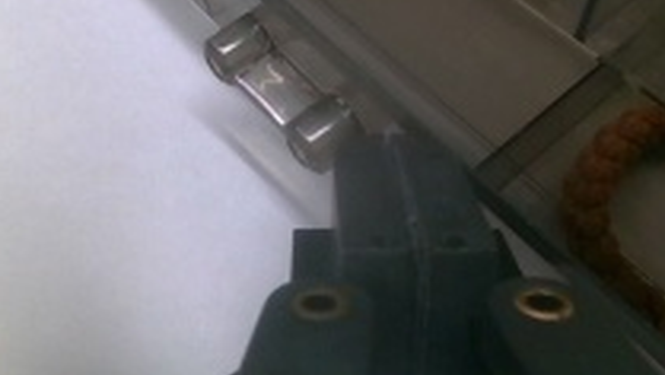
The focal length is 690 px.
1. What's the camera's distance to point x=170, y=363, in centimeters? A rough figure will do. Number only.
12
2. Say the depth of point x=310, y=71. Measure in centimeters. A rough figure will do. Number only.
11
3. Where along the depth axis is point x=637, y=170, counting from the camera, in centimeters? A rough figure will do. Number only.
11
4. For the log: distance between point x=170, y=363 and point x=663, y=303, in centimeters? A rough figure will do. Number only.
8
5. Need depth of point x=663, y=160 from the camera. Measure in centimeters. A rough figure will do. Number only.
11
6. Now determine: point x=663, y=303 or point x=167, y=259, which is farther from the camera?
point x=167, y=259
